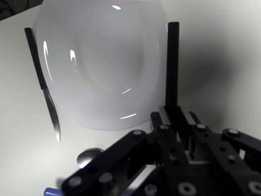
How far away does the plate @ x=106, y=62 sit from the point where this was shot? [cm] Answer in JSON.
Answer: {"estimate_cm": 28.9}
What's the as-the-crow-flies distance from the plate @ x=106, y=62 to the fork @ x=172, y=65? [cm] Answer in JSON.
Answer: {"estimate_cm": 15.0}
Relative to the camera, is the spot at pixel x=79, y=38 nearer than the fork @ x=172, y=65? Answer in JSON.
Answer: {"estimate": false}
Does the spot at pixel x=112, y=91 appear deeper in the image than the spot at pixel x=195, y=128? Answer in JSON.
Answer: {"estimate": true}
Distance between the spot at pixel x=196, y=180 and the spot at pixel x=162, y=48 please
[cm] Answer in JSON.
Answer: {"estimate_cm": 18.0}
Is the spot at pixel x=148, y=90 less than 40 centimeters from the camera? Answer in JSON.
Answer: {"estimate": true}
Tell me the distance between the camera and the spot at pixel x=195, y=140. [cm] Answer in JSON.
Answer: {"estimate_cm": 11.4}
